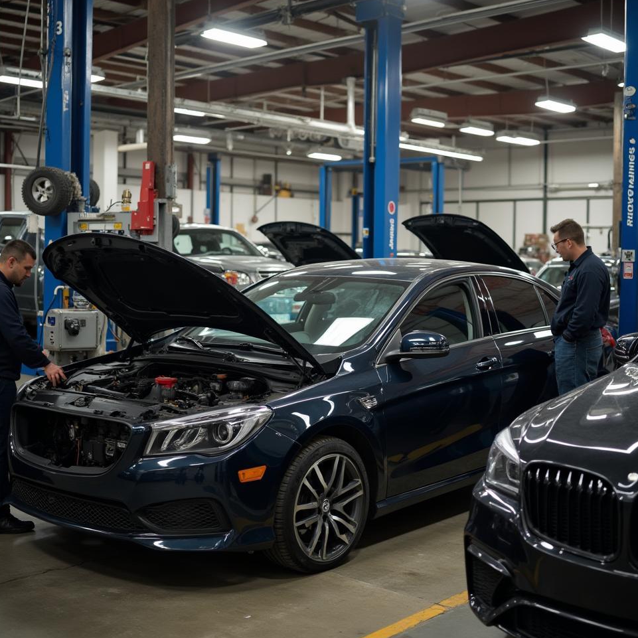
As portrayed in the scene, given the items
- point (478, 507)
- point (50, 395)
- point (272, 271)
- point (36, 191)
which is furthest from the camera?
point (272, 271)

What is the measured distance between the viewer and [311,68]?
18987 mm

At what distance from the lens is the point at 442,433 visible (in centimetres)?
477

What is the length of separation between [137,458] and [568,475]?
1925 millimetres

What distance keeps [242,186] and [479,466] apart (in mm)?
29263

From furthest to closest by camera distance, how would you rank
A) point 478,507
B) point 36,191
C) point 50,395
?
1. point 36,191
2. point 50,395
3. point 478,507

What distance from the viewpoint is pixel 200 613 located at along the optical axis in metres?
3.79

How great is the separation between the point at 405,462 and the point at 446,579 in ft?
2.09

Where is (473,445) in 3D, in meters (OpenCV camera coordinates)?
(0.87, 0.72, 4.98)

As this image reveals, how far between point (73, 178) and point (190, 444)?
590 cm

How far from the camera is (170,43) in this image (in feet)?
31.3

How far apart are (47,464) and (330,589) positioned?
4.95 feet

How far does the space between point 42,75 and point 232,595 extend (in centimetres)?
697

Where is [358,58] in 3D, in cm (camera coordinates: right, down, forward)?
(81, -533, 1795)

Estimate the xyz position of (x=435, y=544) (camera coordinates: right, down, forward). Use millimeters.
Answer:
(634, 1222, 4762)

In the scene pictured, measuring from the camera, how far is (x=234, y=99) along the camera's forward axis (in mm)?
21879

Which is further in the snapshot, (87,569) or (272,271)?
(272,271)

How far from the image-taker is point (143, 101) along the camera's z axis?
22924mm

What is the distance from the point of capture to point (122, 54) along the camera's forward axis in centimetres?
1927

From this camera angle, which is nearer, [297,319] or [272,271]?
[297,319]

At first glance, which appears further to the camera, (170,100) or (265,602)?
(170,100)

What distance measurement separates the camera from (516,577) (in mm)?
2898

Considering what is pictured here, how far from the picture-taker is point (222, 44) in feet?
58.8
